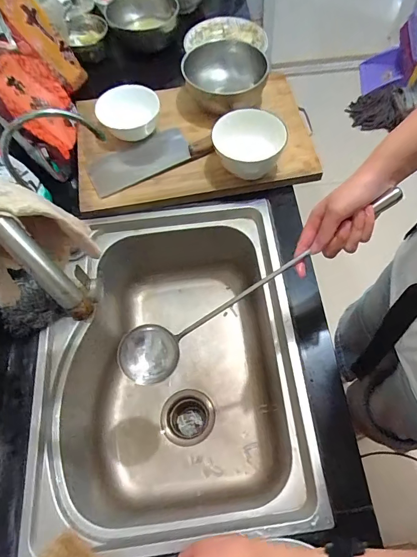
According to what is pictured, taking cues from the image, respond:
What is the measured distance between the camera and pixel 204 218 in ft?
2.338

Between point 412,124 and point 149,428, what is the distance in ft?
2.141

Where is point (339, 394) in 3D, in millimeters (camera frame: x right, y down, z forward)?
(199, 176, 526)

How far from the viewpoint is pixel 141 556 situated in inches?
17.73

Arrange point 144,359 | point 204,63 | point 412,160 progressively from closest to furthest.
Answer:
point 412,160 → point 144,359 → point 204,63

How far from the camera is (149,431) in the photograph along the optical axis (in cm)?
70.2

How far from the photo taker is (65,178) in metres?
0.784

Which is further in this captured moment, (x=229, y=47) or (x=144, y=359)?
(x=229, y=47)

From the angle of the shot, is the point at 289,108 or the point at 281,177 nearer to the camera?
the point at 281,177

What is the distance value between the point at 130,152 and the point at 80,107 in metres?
0.195

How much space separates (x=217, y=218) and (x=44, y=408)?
44.0 centimetres

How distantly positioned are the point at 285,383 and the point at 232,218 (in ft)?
1.086

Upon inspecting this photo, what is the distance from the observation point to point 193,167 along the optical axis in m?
0.748

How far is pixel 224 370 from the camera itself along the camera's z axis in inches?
28.91

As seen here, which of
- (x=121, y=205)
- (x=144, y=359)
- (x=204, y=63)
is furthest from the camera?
(x=204, y=63)

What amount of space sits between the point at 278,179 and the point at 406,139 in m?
0.333

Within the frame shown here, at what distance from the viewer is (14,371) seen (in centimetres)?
58.4

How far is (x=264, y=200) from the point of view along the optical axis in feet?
2.304

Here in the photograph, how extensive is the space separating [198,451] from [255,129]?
24.73 inches

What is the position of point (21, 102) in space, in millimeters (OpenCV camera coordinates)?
(-348, -330, 734)

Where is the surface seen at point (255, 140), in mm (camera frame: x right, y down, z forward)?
(98, -275, 743)

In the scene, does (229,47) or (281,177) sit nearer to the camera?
(281,177)

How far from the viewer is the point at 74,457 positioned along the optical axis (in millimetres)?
663
